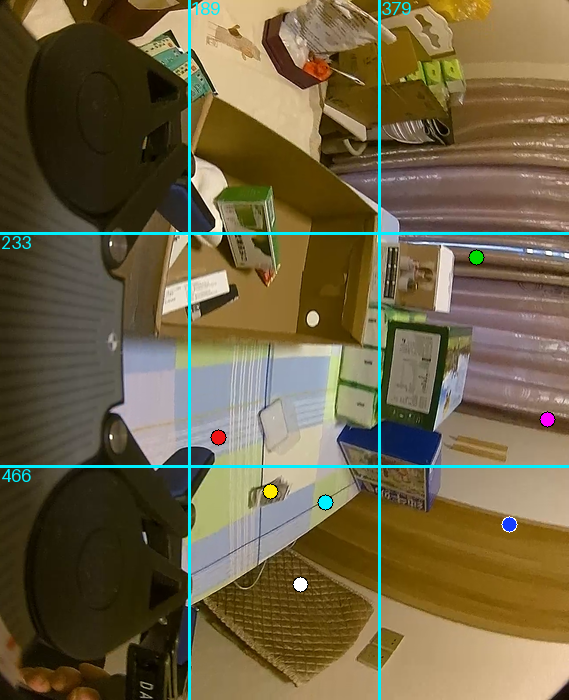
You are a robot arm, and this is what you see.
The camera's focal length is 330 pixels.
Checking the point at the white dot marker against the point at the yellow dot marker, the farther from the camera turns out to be the point at the white dot marker.
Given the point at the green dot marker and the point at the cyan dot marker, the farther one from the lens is the point at the green dot marker.
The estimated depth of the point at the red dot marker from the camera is 47 cm.
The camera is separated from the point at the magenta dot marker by 118 cm.
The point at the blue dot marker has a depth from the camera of 64 cm.
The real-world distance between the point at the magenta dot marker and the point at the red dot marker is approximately 153 cm.
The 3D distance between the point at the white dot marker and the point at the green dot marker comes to 158 cm.
